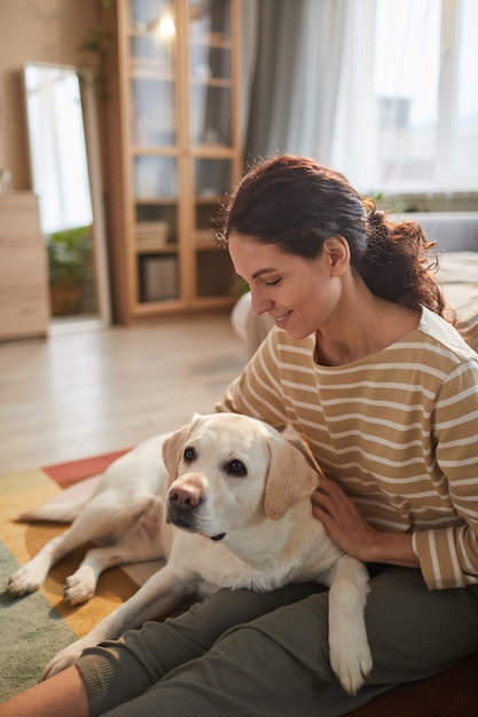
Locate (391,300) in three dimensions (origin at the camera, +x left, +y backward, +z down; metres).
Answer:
(-0.31, -1.35, -0.12)

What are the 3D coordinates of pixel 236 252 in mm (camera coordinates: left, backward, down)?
(4, -1259, -199)

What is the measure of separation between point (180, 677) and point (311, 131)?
4.32m

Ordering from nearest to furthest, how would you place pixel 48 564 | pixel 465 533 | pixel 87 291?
pixel 465 533, pixel 48 564, pixel 87 291

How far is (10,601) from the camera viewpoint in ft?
5.16

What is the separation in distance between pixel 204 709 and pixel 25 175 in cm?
453

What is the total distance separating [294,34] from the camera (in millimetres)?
4723

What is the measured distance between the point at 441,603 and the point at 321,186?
31.0 inches

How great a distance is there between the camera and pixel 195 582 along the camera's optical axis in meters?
1.43

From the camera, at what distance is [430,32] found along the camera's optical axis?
3906 millimetres

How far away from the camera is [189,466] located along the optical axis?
48.6 inches

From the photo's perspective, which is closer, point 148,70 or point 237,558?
point 237,558

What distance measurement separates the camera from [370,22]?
4.33 meters

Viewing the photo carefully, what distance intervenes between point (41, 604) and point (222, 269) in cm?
428

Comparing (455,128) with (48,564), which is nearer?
(48,564)

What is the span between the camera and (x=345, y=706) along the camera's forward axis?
115cm

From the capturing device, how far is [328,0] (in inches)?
177

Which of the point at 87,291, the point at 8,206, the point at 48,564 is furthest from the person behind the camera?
the point at 87,291

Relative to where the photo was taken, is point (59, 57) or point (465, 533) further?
point (59, 57)

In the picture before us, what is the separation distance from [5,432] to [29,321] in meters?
1.98

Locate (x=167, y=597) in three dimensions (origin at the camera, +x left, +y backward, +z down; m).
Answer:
(0.15, -1.42, 0.51)

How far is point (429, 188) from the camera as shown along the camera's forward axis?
163 inches

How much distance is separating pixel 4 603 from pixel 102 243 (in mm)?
3861
